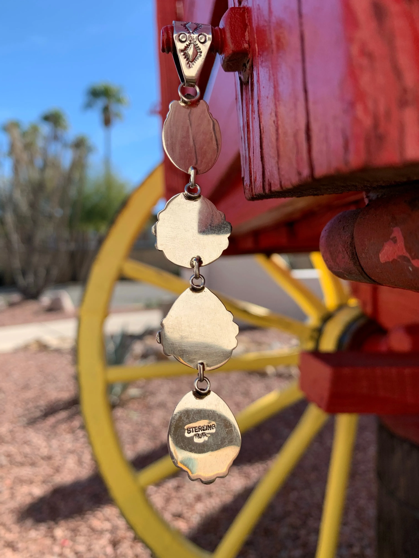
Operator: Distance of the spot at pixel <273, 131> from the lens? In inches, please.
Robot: 4.7
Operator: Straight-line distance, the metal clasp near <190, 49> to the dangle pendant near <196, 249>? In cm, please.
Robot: 4.8
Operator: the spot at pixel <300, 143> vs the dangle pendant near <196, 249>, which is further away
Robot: dangle pendant near <196, 249>
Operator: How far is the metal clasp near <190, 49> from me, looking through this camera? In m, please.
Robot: 0.138
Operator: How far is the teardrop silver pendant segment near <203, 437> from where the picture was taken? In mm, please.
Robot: 151
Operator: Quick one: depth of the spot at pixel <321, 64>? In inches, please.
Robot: 4.4
